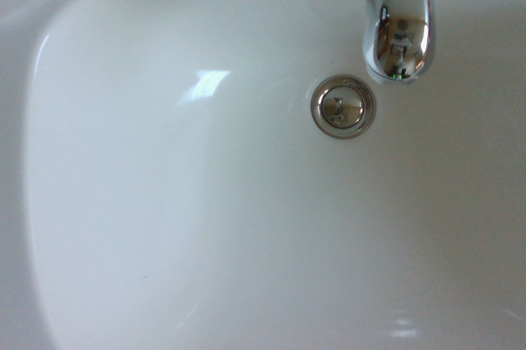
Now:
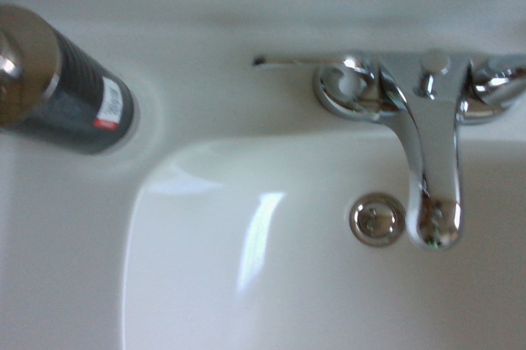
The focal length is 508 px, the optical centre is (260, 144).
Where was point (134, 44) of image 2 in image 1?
out of view
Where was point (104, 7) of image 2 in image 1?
out of view
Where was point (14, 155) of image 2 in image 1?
out of view
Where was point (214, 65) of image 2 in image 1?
out of view
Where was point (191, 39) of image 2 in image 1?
out of view
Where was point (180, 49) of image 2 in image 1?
out of view
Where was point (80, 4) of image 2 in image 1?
out of view
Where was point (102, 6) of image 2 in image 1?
out of view
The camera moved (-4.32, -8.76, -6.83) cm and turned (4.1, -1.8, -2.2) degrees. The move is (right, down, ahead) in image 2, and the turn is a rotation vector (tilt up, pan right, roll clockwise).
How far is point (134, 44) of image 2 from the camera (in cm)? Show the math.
In image 1: out of view, so can't triangulate
Depth ≈ 35.4 cm
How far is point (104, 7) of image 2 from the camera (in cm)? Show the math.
In image 1: out of view, so can't triangulate
Depth ≈ 32.7 cm
